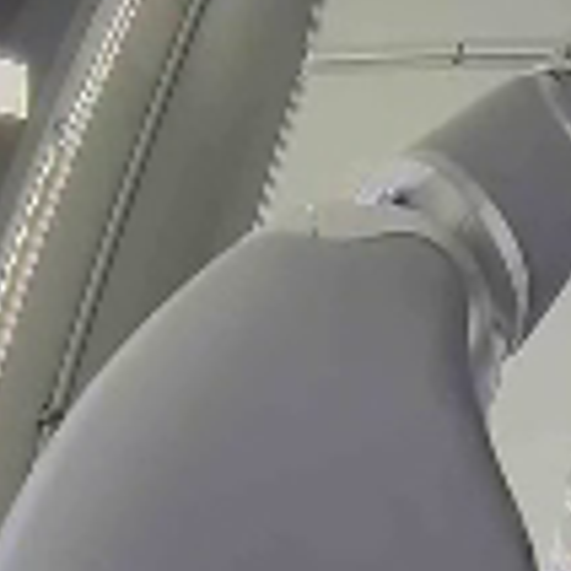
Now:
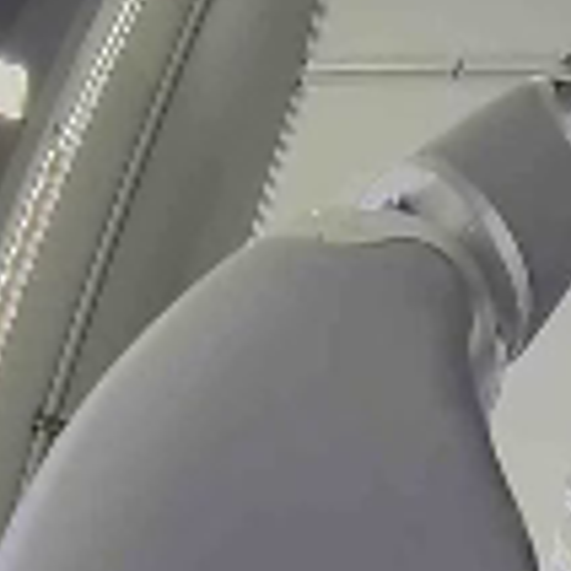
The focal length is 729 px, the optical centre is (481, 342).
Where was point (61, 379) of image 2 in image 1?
[67, 375]
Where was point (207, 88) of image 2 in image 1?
[207, 83]
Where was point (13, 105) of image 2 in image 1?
[15, 103]
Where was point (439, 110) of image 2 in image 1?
[435, 102]
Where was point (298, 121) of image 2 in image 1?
[300, 111]
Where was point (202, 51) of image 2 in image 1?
[201, 45]
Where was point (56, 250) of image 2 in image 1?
[59, 247]
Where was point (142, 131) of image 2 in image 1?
[143, 127]
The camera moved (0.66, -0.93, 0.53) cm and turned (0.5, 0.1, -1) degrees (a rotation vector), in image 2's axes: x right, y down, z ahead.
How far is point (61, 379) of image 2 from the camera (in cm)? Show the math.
In image 1: (67, 375)
Lens distortion: too large to triangulate
Depth by eye ≈ 148.9 cm
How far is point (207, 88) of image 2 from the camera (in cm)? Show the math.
In image 1: (207, 83)
Lens distortion: too large to triangulate
Depth by eye ≈ 171.8 cm
